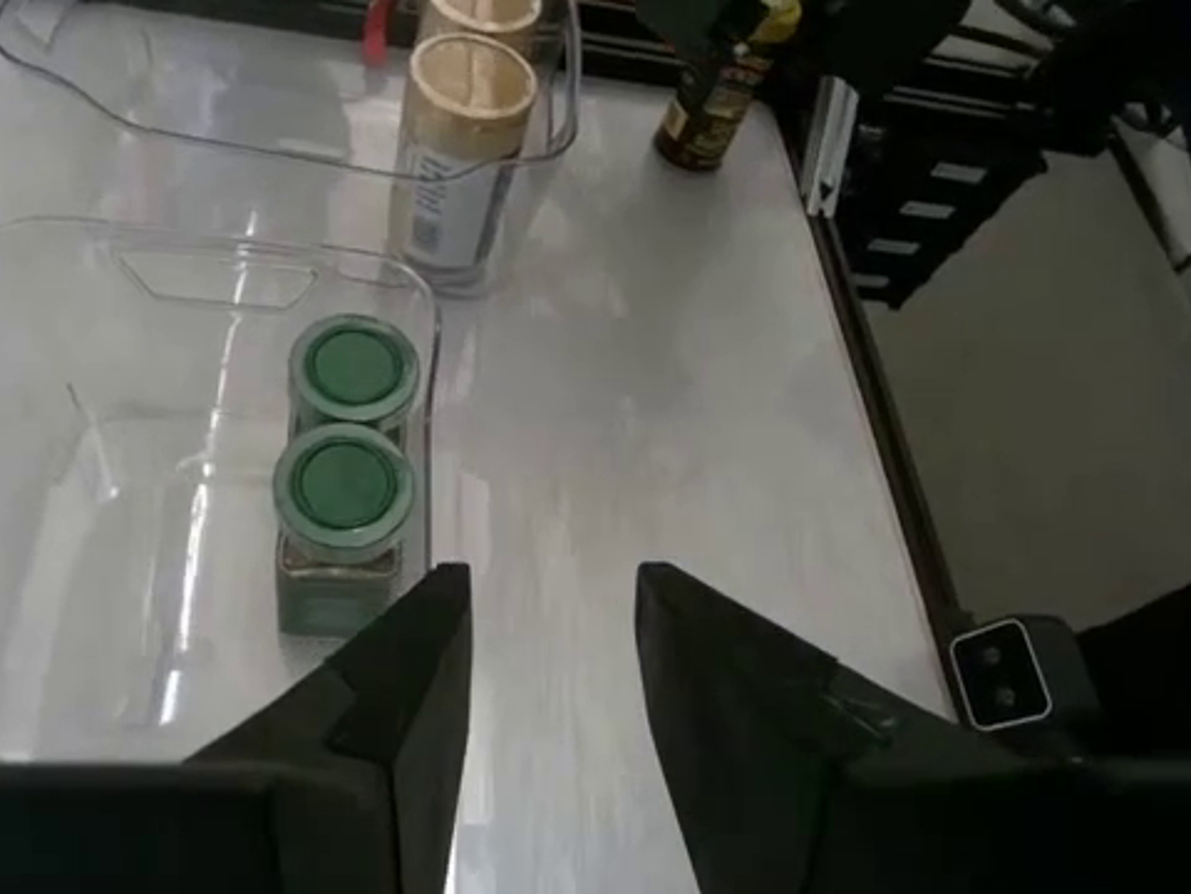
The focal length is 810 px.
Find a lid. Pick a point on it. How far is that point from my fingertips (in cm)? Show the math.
Where the fingertips would meet: at (557, 595), depth ≈ 11.0 cm
Lid: at (341, 480), depth ≈ 25.5 cm
Ahead = object depth - fingertip depth = 25.5 - 11.0 = 14.5 cm
Right of the fingertips ≈ -5.5 cm
Down from the fingertips ≈ -1.1 cm
Total distance = √(ahead² + right² + down²) = √(14.5² + (-5.5)² + (-1.1)²) = 15.5 cm
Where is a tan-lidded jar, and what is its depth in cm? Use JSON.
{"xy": [472, 78], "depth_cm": 36.1}
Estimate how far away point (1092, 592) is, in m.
1.51
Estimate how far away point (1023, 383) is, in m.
1.76
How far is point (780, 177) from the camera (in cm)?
55.8
